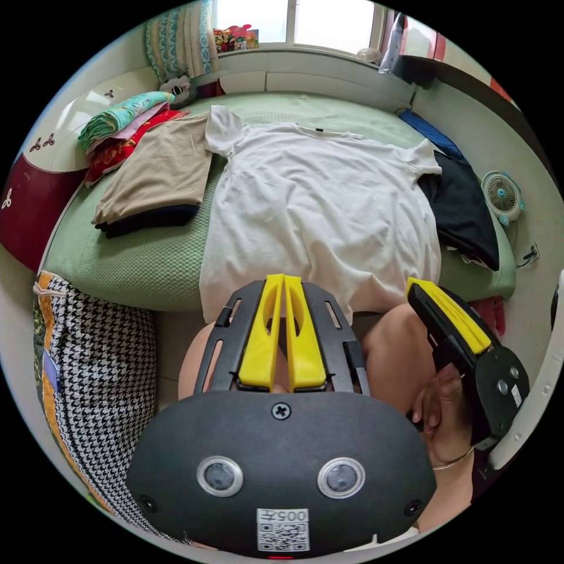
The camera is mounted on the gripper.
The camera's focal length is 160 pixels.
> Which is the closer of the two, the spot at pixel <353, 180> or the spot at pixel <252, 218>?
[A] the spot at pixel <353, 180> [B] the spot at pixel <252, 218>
B
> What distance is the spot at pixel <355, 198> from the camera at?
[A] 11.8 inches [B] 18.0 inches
A
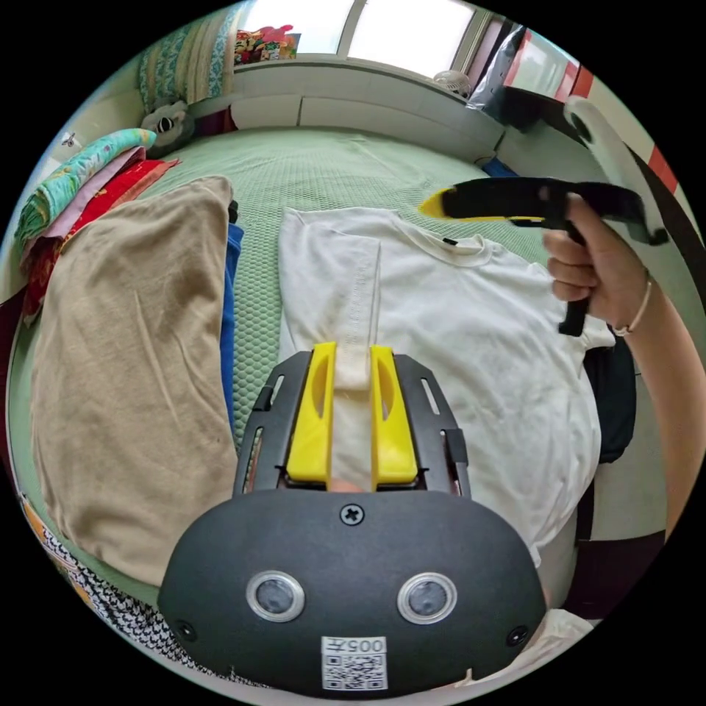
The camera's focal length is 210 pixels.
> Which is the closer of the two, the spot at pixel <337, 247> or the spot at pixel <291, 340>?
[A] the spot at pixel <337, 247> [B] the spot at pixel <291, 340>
B
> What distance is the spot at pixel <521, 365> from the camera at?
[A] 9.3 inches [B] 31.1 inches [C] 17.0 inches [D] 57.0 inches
A
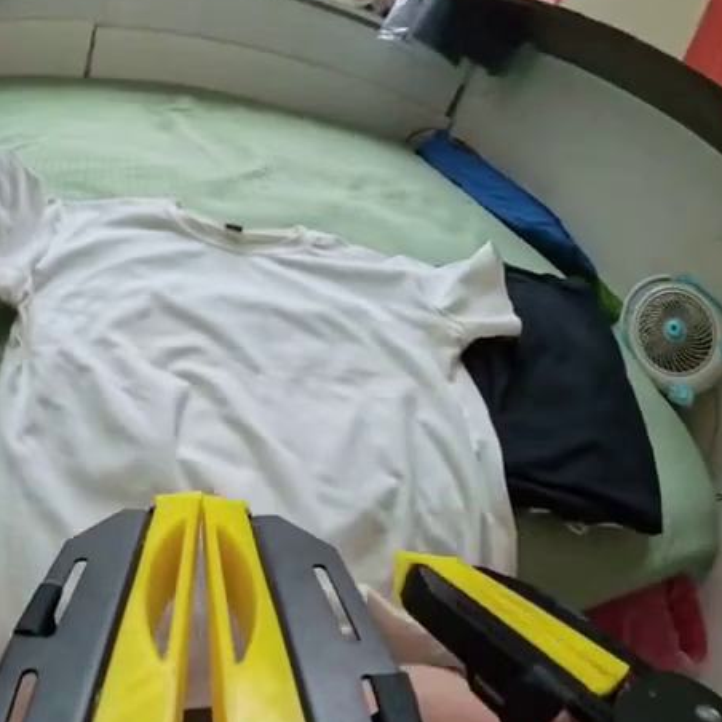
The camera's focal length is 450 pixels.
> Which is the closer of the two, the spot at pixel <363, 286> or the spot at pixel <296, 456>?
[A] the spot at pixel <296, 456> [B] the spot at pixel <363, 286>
A
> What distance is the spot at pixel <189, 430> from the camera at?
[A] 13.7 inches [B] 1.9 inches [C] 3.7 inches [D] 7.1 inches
A
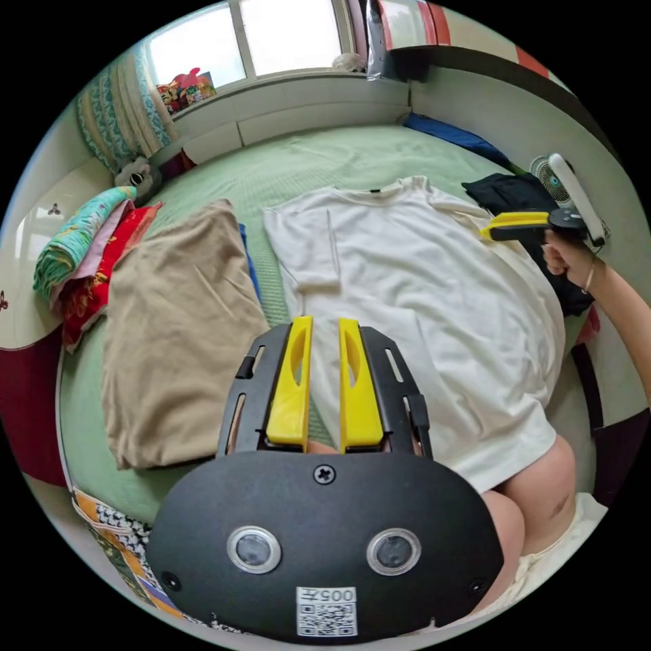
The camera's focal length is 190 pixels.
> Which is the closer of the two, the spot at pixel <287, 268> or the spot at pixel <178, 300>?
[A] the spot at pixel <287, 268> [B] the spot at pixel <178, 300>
B
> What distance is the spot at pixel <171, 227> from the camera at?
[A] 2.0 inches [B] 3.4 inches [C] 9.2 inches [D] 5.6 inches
C
